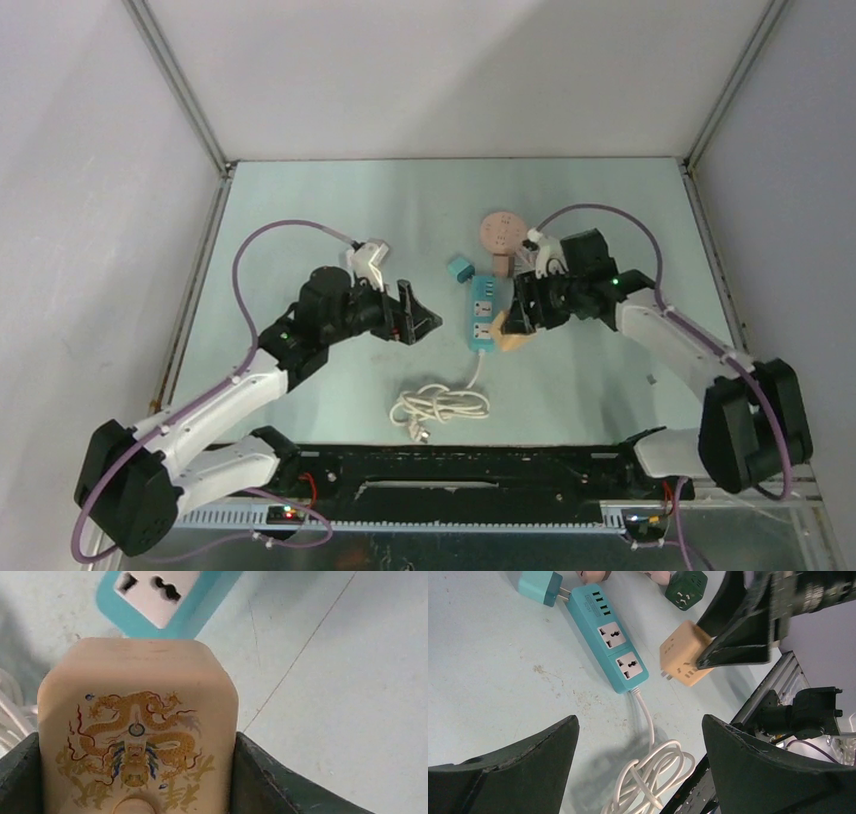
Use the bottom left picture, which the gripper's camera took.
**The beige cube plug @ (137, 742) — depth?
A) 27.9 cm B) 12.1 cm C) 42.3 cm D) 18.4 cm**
B

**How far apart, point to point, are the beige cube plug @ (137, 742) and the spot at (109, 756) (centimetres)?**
0.9 cm

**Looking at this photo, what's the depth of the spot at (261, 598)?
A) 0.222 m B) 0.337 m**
A

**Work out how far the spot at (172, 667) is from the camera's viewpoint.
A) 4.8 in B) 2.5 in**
A

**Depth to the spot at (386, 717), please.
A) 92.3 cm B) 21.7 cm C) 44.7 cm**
B

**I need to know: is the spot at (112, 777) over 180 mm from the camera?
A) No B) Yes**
A

